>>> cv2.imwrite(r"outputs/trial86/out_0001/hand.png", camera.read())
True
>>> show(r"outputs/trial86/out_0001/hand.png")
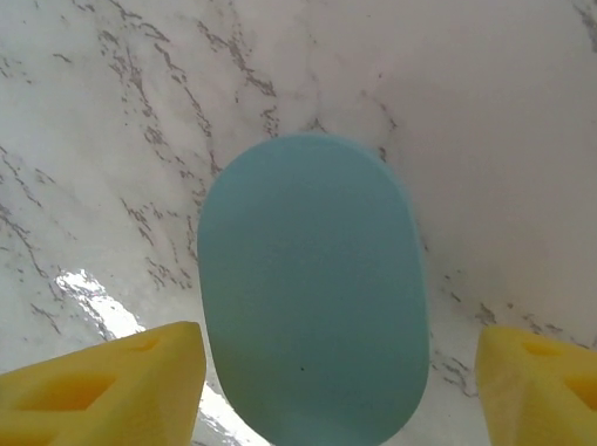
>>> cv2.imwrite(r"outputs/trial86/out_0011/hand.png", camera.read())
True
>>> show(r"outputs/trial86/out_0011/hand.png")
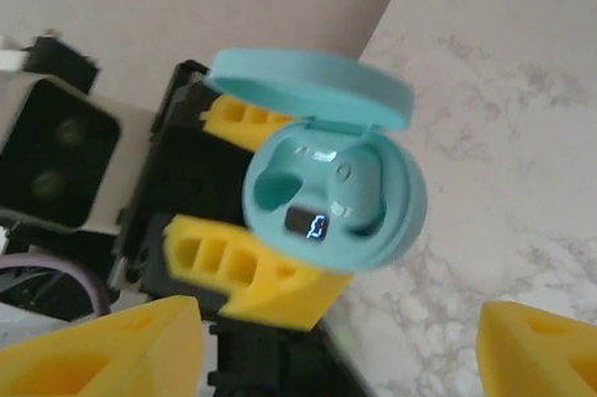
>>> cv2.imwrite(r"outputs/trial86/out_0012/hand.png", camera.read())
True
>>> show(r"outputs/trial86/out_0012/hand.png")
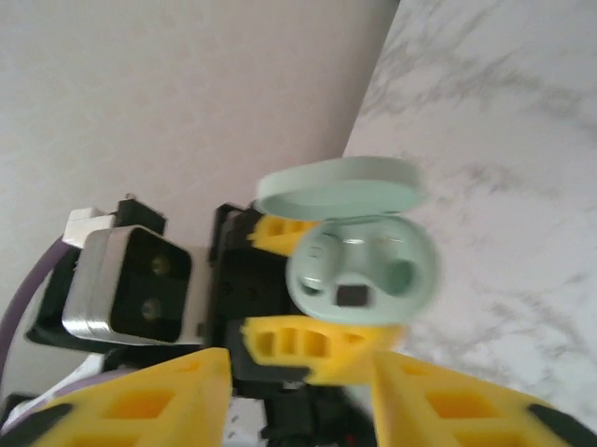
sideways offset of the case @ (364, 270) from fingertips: 0.9 inches to the right
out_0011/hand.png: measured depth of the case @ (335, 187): 5.4 inches
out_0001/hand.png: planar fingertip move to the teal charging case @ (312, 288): 0.2 inches to the left and 0.7 inches up
